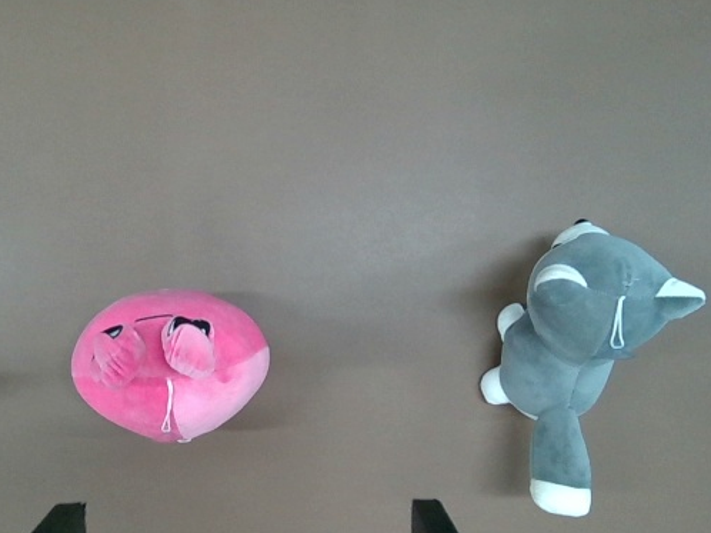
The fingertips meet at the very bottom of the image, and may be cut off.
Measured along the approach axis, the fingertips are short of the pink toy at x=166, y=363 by 306 mm.
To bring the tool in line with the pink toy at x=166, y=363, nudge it left.
